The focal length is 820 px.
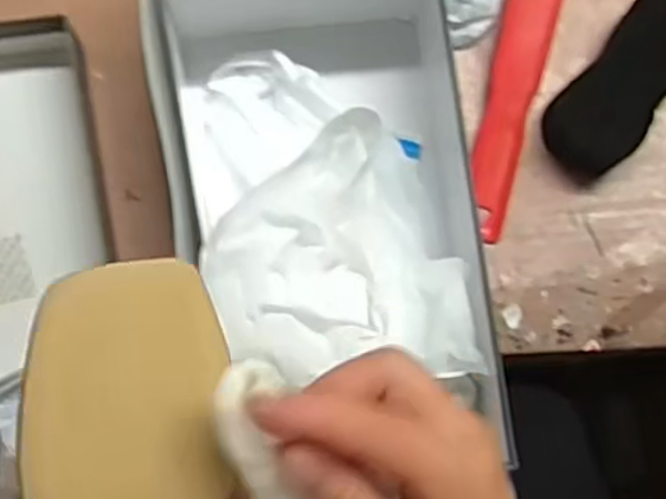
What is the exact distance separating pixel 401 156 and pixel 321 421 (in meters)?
0.281

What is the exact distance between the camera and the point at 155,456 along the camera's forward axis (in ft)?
0.985

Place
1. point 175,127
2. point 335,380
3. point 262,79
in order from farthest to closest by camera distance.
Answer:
point 262,79, point 175,127, point 335,380

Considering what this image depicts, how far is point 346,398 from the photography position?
11.03 inches

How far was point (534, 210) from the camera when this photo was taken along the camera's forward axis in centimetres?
54.8

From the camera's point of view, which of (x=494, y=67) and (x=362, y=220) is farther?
(x=494, y=67)

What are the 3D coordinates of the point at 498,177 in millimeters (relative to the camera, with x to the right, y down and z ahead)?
(110, -46, 547)

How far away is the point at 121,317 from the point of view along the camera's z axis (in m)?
0.311

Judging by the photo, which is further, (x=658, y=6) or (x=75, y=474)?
(x=658, y=6)

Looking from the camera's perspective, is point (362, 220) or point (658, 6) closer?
point (362, 220)

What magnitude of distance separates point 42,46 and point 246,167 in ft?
0.433

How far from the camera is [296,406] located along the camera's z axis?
0.910 ft

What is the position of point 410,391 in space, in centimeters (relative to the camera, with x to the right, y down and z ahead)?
(2.8, 5.1, 28.3)

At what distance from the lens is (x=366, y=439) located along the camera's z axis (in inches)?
10.80

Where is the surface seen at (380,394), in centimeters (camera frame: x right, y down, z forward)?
(1.7, 5.1, 28.2)

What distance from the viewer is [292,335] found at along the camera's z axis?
0.445 metres

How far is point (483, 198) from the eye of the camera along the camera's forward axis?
54.4cm

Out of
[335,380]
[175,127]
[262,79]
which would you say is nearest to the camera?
[335,380]

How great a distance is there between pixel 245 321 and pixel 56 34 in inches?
8.34

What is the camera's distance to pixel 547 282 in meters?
0.542

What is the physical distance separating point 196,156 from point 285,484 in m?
0.299

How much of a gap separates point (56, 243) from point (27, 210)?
0.025 metres

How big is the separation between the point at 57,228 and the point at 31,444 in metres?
0.273
